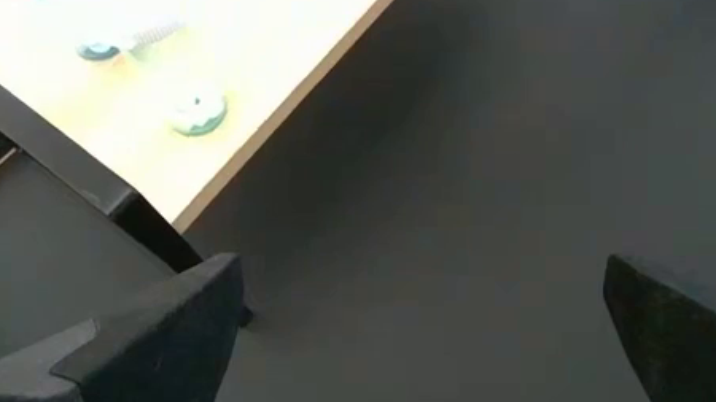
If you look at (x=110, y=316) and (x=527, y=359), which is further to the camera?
(x=527, y=359)

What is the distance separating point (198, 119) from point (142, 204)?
48mm

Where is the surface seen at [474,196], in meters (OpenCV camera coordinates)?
(0.077, -0.003, 0.338)

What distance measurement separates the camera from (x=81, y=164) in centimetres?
15.1

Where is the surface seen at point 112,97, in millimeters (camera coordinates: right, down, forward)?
(-94, -39, 197)

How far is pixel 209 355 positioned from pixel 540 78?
346 millimetres

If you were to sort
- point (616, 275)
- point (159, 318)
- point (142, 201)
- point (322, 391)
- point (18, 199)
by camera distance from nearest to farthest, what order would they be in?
1. point (159, 318)
2. point (616, 275)
3. point (142, 201)
4. point (322, 391)
5. point (18, 199)

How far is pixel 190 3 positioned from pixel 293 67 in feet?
0.18

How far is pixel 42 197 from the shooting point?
34.2 centimetres

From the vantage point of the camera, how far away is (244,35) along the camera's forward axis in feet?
0.69

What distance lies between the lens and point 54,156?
0.15 m

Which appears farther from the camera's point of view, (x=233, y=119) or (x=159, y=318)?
(x=233, y=119)

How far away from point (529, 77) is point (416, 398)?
0.778ft

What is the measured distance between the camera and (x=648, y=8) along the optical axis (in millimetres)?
397

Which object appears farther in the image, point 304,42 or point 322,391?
point 322,391

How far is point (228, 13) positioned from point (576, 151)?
0.820ft

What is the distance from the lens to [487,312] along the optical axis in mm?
310

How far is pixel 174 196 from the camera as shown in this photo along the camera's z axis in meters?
0.18

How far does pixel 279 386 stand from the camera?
29.5cm

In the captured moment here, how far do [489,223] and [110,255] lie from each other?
0.789 feet

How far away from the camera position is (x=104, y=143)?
19.0 cm

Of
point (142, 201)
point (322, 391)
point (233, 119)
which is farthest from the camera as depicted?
point (322, 391)

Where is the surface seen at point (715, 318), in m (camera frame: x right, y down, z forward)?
(0.054, 0.018, 0.077)
